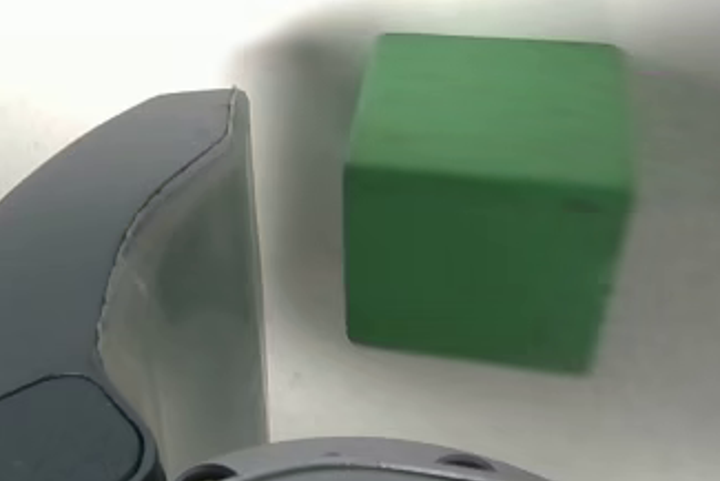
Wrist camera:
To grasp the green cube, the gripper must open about 39 millimetres.
